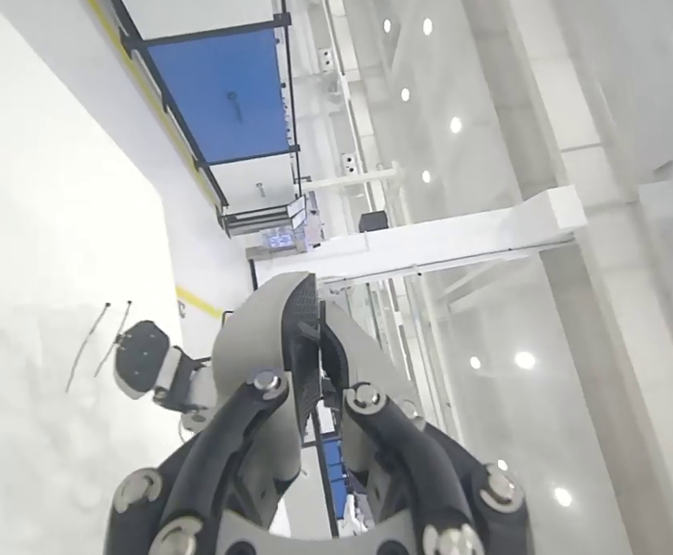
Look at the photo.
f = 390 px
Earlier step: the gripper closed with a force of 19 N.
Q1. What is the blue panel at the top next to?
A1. It is next to white panels in the same dark frame.

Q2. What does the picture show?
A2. A tilted view from behind a grey and black robot gripper in a bright white room, with a pale surface on the left, blue and white panels in a dark frame, and round lights overhead.

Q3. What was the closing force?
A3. The closing force was 19 N.

Q4. What distance is point 201,210 from the camera at, in centimetres? Round it.
A4. approx. 275 centimeters

Q5. Depth to point 23,281, please. Report lengths in centimetres. Round it.
A5. approx. 33 centimeters

Q6. What depth would a depth sensor at the camera report for point 611,120, in centimetres? Round it.
A6. approx. 286 centimeters

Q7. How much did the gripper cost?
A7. The photo can't show what the gripper cost, so I can't tell.

Q8. Need depth of the ceiling lights seen at 457,126 from the camera. Report lengths in centimetres. Round it.
A8. approx. 425 centimeters

